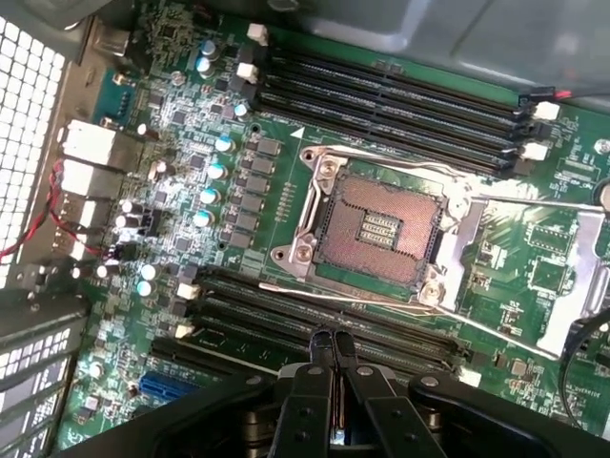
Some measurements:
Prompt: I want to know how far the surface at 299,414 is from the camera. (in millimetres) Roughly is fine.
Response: The distance from the camera to the surface at 299,414 is 83mm.

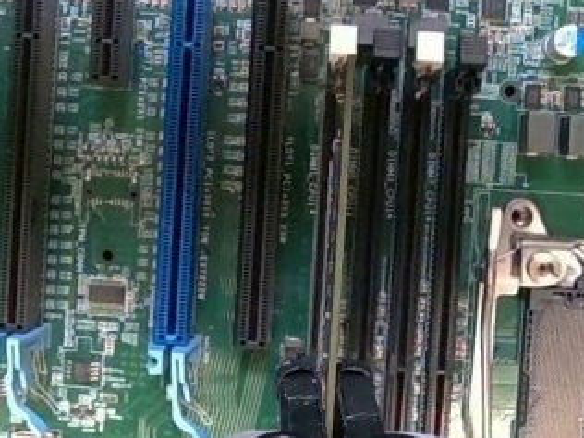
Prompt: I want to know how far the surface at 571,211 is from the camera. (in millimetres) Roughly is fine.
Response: The distance from the camera to the surface at 571,211 is 191mm.

